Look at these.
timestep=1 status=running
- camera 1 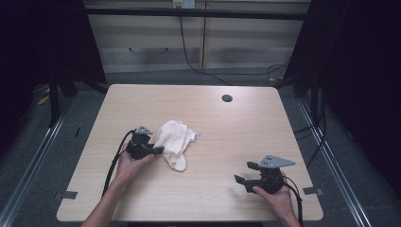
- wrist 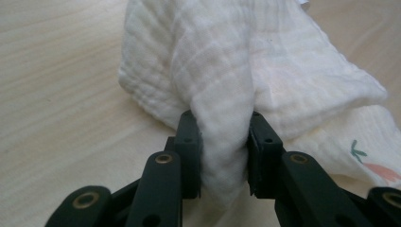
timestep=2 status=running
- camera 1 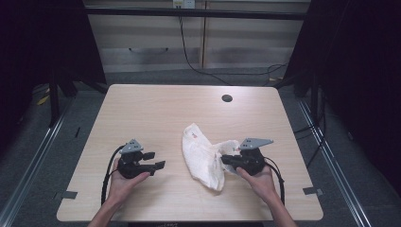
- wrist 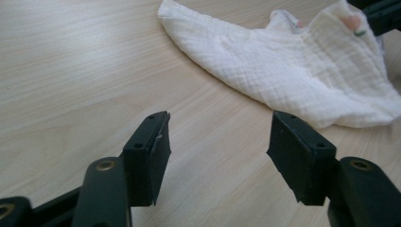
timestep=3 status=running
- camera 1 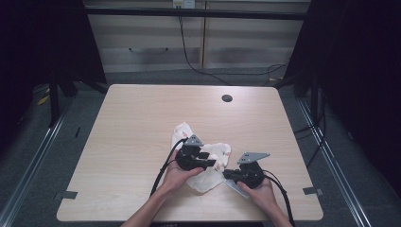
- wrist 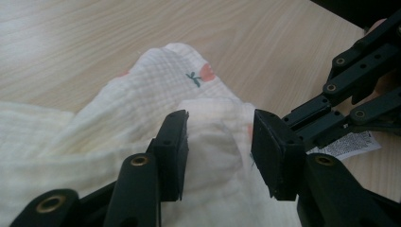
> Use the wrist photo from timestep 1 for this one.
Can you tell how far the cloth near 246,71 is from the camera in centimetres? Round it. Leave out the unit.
9
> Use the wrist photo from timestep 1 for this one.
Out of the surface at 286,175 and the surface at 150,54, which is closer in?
surface at 286,175
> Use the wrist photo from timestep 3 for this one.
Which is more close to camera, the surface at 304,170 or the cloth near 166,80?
surface at 304,170
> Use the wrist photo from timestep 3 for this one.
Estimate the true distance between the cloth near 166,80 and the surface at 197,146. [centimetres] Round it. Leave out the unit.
7
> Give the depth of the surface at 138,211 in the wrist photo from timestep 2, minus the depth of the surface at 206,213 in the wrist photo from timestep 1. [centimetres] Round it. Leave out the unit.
3
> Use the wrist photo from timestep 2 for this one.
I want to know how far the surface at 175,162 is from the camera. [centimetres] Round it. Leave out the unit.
14
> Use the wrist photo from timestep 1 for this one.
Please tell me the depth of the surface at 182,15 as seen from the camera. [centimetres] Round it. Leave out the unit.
9
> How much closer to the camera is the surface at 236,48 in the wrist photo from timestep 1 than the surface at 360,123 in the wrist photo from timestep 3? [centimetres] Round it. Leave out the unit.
3
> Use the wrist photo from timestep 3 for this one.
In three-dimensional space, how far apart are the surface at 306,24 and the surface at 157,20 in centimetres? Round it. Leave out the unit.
21
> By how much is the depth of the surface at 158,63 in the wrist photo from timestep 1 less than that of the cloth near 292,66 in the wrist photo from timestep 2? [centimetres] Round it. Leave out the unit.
13
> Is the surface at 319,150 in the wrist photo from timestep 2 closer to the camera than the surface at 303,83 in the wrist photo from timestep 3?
yes
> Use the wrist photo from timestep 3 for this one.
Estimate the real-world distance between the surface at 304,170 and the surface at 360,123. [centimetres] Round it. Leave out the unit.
8
